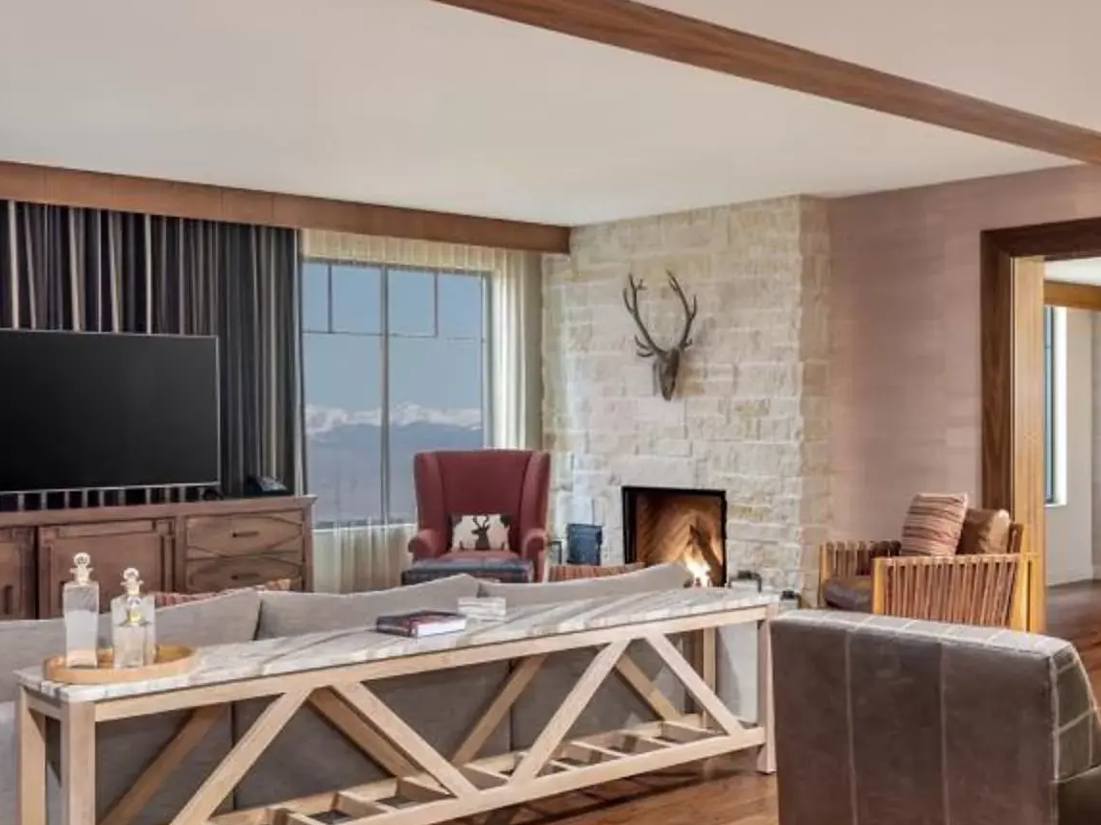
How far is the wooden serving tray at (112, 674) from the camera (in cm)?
344.9
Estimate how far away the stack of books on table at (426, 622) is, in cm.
409.0
